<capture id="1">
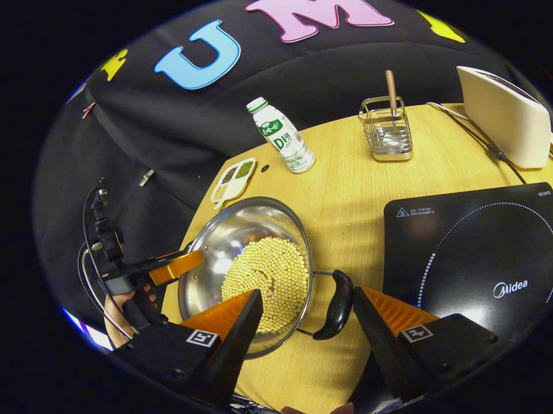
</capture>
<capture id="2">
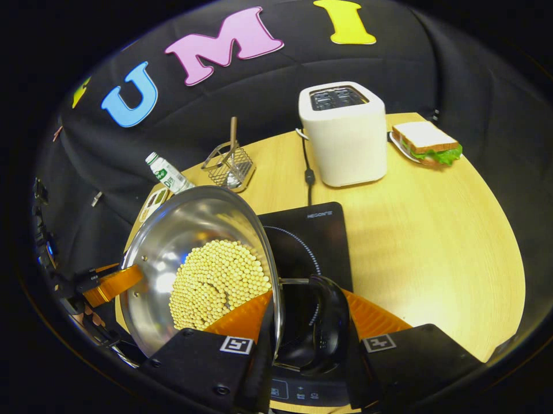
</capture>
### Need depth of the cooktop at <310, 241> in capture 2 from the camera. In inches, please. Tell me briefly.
Roughly 9.2 in from the viewpoint.

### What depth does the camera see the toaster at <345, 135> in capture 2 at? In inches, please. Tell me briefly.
Estimated at 8.8 in.

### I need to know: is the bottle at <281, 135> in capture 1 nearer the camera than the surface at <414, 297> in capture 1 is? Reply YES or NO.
NO

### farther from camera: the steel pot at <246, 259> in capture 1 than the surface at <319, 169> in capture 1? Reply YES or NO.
NO

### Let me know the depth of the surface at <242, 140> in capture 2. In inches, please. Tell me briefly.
28.4 in, roughly.

